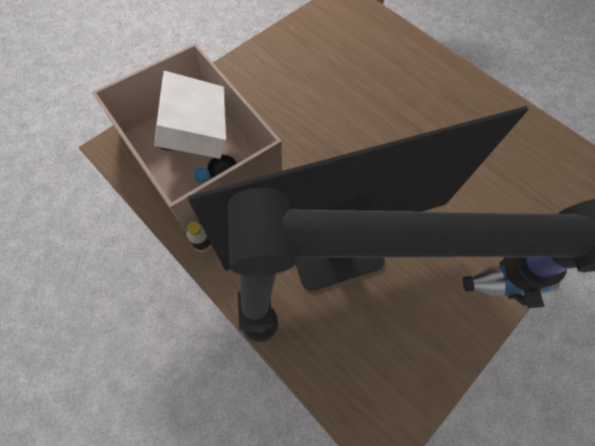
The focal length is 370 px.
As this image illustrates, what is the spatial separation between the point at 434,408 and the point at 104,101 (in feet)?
3.588

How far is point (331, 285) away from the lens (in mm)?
920

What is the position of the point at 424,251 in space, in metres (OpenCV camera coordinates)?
(0.131, 0.029, 0.385)

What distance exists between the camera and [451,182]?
30.82 inches

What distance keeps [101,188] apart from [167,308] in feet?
2.344

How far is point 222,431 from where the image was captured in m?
1.424

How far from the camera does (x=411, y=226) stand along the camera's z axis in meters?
0.378

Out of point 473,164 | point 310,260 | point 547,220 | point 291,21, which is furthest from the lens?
point 291,21

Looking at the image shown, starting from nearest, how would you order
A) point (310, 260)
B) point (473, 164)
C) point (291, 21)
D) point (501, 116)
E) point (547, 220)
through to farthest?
point (547, 220) < point (501, 116) < point (473, 164) < point (310, 260) < point (291, 21)

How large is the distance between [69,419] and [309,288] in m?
1.197

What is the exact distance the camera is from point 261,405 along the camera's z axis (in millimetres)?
1464

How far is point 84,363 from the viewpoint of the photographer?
150.8 centimetres

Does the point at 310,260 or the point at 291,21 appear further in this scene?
the point at 291,21

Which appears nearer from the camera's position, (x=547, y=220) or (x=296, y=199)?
(x=547, y=220)

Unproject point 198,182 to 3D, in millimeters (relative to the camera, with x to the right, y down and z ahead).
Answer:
(-264, -108, 993)

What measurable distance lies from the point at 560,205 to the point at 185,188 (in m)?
1.039

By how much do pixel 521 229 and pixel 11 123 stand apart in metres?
2.422

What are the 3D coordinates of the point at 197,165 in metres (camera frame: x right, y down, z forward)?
(-0.282, -0.162, 1.052)

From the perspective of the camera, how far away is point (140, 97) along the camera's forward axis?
3.379ft

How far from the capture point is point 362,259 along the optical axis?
94.4 centimetres

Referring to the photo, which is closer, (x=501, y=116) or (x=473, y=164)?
(x=501, y=116)

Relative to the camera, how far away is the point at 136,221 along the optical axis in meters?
1.767

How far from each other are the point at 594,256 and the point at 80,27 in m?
2.785
